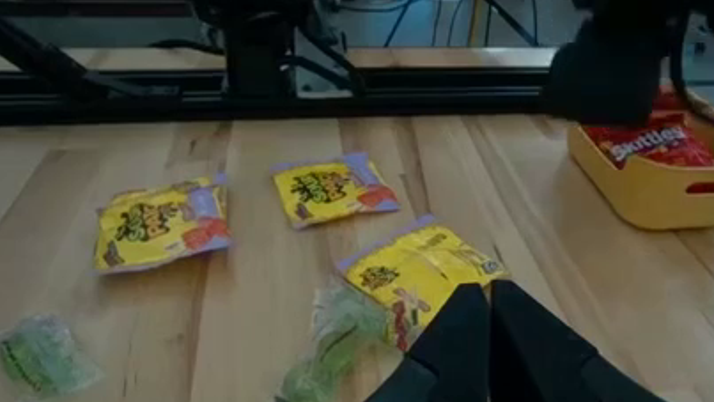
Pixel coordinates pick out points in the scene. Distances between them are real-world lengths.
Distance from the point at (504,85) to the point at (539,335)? Approx. 536 millimetres.
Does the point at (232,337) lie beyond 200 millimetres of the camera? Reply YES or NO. YES.
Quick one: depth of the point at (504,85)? Approx. 581 millimetres.
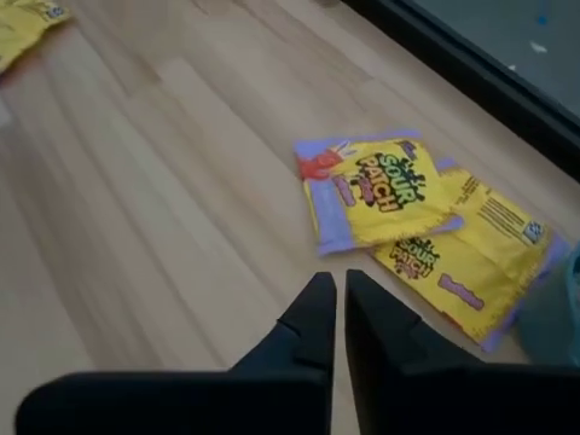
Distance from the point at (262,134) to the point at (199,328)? Approx. 125 millimetres.
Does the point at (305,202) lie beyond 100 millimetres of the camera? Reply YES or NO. YES.
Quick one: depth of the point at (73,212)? Approx. 228 millimetres.
